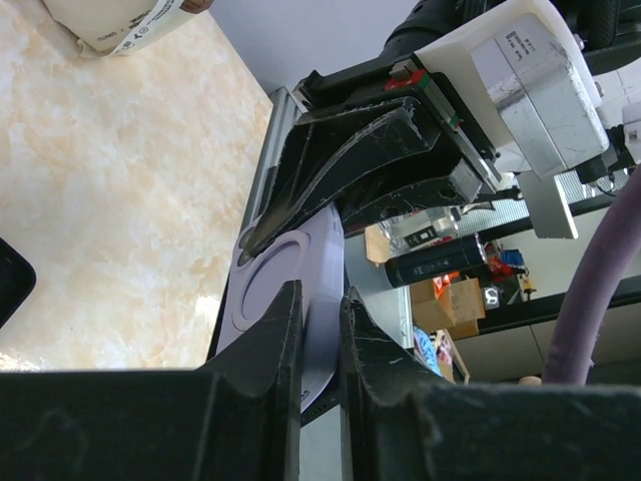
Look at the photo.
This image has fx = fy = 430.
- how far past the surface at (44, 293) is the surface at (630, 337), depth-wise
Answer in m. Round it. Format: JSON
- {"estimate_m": 3.55}
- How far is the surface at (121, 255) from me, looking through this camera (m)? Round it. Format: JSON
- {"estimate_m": 0.36}
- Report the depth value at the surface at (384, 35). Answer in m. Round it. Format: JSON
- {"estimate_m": 0.70}
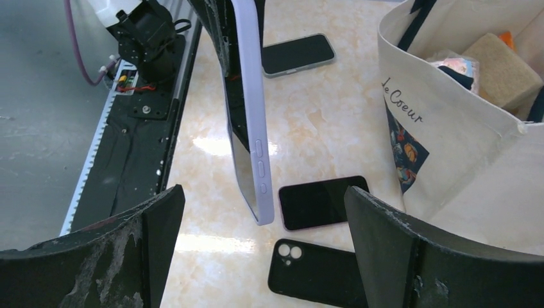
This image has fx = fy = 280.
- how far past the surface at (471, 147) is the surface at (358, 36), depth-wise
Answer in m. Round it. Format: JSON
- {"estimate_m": 0.32}
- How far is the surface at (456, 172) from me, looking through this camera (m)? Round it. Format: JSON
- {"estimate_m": 0.30}
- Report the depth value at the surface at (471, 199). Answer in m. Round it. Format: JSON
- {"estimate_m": 0.31}
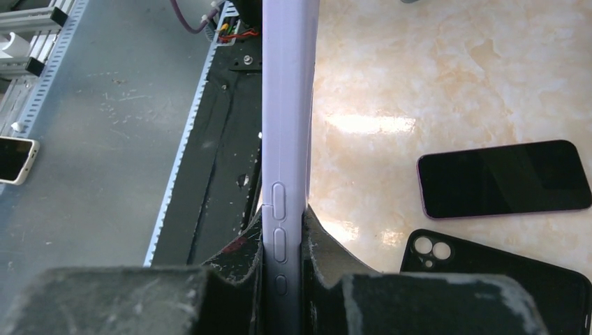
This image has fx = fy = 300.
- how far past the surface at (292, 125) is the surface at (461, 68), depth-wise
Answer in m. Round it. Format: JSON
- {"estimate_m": 0.27}
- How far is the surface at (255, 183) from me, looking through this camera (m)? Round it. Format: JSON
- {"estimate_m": 0.39}
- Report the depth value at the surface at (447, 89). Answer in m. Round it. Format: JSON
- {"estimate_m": 0.35}
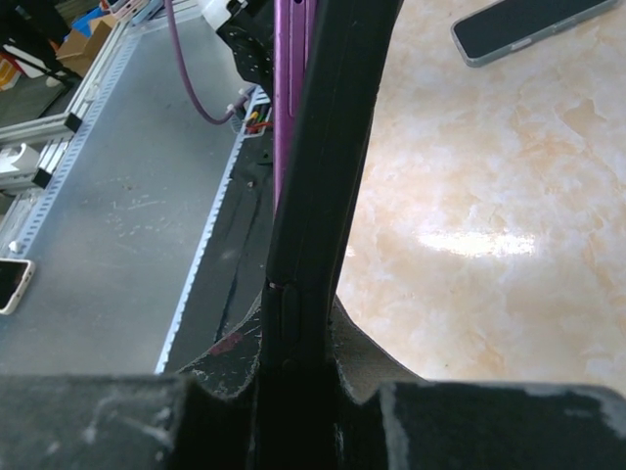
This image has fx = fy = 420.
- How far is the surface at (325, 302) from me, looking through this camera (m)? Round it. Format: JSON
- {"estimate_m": 0.07}
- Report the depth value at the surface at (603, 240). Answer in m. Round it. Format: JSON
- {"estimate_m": 0.32}
